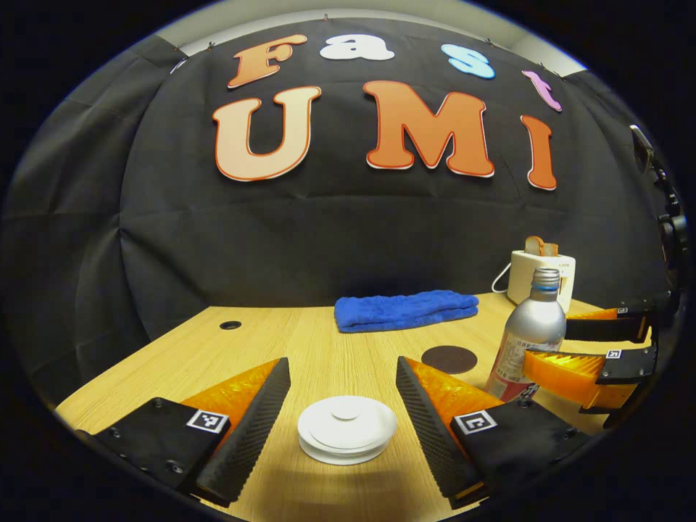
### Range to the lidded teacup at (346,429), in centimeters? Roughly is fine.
I'd estimate 14 centimeters.

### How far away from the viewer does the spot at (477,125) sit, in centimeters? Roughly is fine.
Estimated at 48 centimeters.

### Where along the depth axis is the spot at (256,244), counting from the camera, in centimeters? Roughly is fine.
Roughly 58 centimeters from the viewpoint.

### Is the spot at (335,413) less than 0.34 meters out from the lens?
yes

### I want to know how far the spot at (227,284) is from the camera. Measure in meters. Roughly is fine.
0.61 meters or so.

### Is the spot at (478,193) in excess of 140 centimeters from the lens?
no

